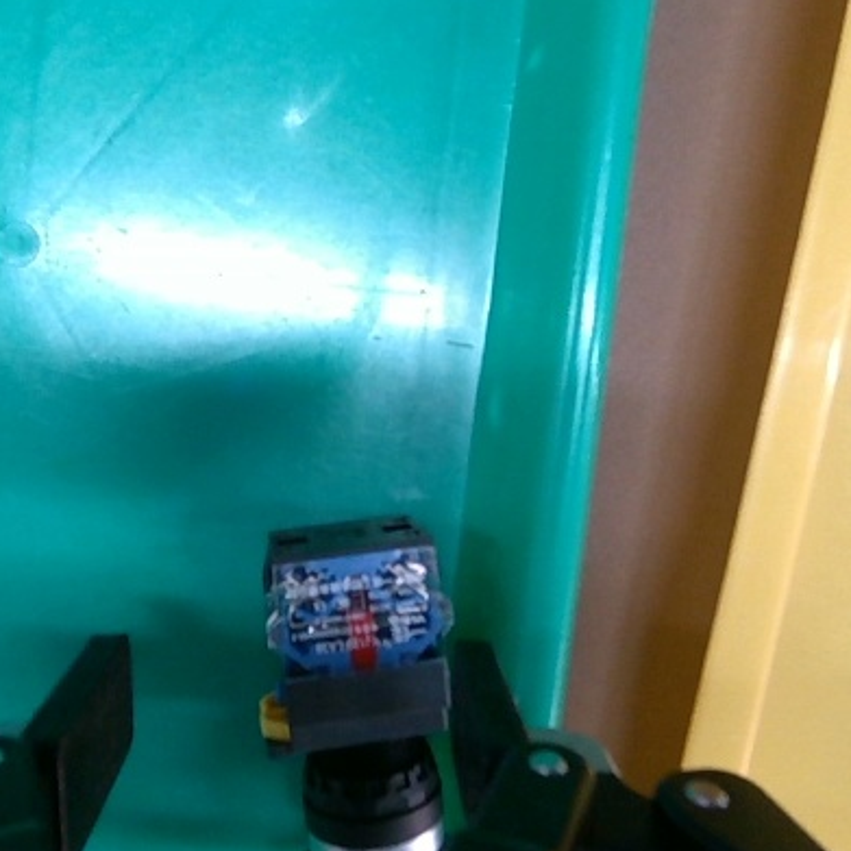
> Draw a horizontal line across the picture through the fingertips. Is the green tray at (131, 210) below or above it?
Above
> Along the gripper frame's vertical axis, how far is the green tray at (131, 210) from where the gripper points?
Up: 93 mm
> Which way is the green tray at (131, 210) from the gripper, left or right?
Left
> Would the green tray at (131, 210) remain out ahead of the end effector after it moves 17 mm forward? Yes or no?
Yes
